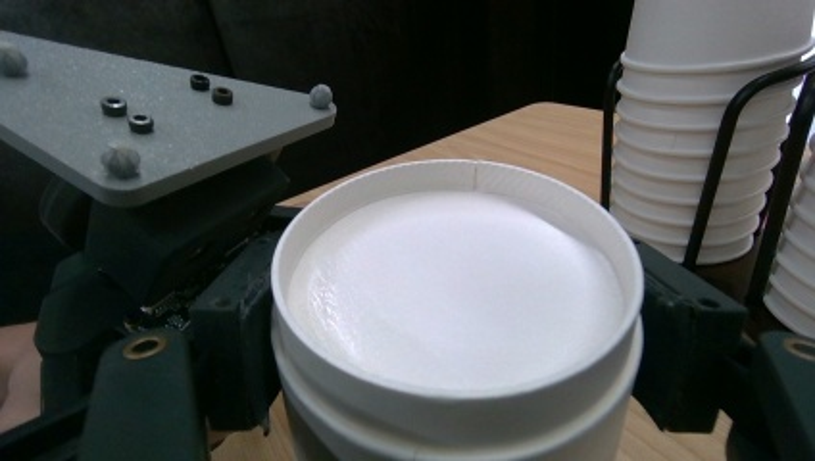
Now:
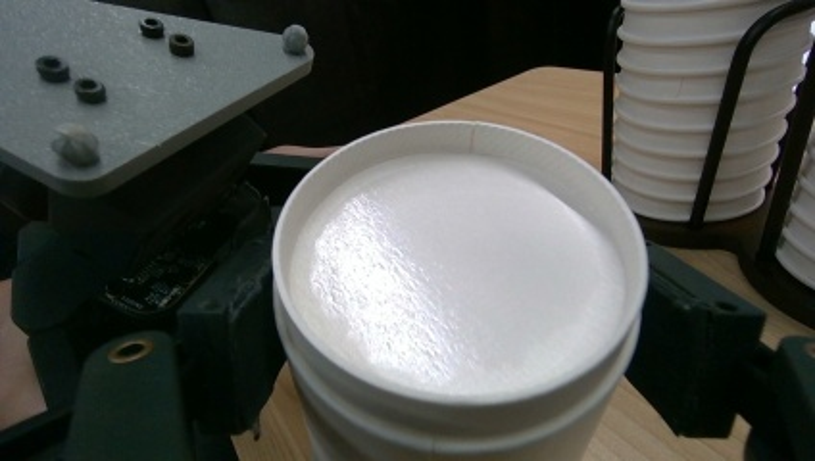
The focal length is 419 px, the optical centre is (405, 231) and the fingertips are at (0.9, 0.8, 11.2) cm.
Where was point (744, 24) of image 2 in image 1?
[733, 88]
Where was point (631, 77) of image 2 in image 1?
[629, 127]
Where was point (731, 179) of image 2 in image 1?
[722, 226]
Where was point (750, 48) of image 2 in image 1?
[738, 110]
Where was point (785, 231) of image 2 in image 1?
[771, 278]
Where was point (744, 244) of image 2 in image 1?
[734, 288]
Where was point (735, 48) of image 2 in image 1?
[725, 109]
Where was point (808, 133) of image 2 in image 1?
[791, 189]
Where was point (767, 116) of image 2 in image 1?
[755, 169]
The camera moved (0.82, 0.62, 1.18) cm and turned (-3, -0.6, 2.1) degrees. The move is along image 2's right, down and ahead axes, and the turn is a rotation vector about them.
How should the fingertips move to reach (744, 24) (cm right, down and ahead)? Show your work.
Same point in image 1: (733, 88)
Lens distortion: small
Corrected for the turn = (733, 88) rotated by (3, 0.6, -2.1) degrees = (741, 49)
Shift in y = 49 − 24 = 25 px
Pixels from centre = 49 − 231 = -182 px
Depth = (focal length × move down − pixels from centre × move ahead) ÷ shift = (419 × 0.62 − (-182) × 1.18) ÷ 25 = (259.78 − (-214.76)) ÷ 25 = 474.54 ÷ 25 = 19.0 cm
Right of the camera ≈ 15.6 cm
Down from the camera ≈ -9.5 cm
From the fingertips = (right, down, depth) − fingertips = (15.6, -9.5, 19.0) − (0.9, 0.8, 11.2) = (14.7, -10.3, 7.8) cm
Between the fingers? no
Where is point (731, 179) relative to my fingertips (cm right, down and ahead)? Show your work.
Same point in image 1: (722, 226)
Lens distortion: small
Corrected for the turn = (722, 226) rotated by (3, 0.6, -2.1) degrees = (729, 192)
Shift in y = 192 − 179 = 13 px
Pixels from centre = 192 − 231 = -39 px
Depth = (focal length × move down − pixels from centre × move ahead) ÷ shift = (419 × 0.62 − (-39) × 1.18) ÷ 13 = (259.78 − (-46.02)) ÷ 13 = 305.8 ÷ 13 = 23.5 cm
Right of the camera ≈ 18.5 cm
Down from the camera ≈ -3.0 cm
From the fingertips = (right, down, depth) − fingertips = (18.5, -3.0, 23.5) − (0.9, 0.8, 11.2) = (17.6, -3.8, 12.3) cm
Between the fingers? no
